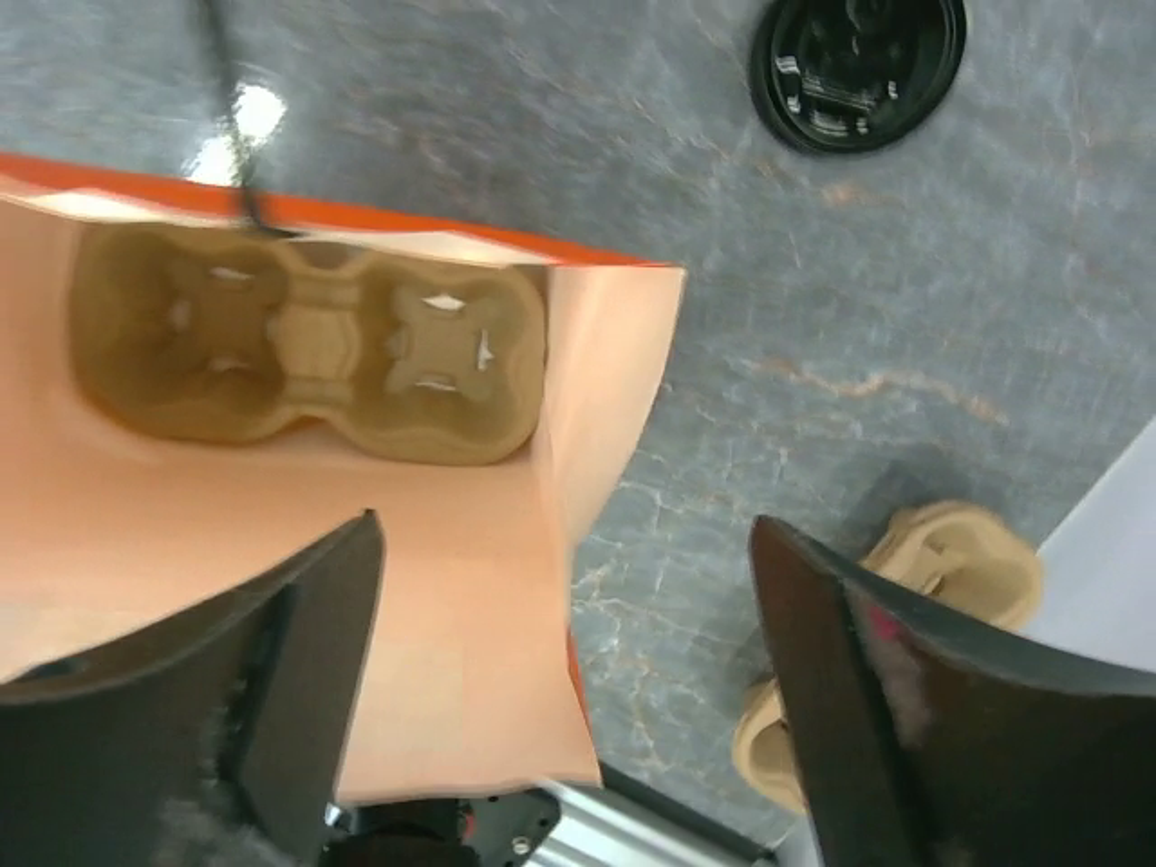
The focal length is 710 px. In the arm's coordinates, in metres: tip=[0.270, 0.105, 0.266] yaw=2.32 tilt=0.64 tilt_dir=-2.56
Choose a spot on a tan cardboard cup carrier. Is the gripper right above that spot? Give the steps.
Tan cardboard cup carrier: at (219, 389)
Where the gripper would land: (511, 370)
Offset right in the picture ≈ -0.145 m
Offset up in the picture ≈ -0.003 m
Picture right, in the arm's axes = (cos(yaw), sin(yaw)) = (cos(2.32), sin(2.32)) = (-0.681, 0.732)
Picture up, in the arm's axes = (-sin(yaw), cos(yaw)) = (-0.732, -0.681)
Move = offset right · picture right + offset up · picture up = -0.145 · (-0.681, 0.732) + (-0.003) · (-0.732, -0.681) = (0.101, -0.104) m
New position = tip + move = (0.270, 0.105) + (0.101, -0.104) = (0.371, 0.001) m
Distance to move = √(0.101² + (-0.104)²) = 0.145 m
Lined up (within 0.02 m)? 0.145 ≥ 0.02, so no
